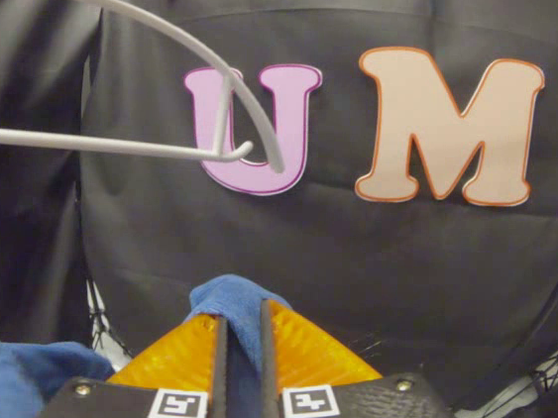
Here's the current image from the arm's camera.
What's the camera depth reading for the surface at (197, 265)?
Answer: 718 mm
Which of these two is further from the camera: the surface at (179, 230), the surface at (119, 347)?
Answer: The surface at (119, 347)
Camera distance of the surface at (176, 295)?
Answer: 759 mm
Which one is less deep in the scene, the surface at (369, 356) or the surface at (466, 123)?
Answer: The surface at (466, 123)
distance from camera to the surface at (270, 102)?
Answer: 561 mm
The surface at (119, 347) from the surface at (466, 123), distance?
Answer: 1259 mm
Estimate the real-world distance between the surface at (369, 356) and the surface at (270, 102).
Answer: 679 mm
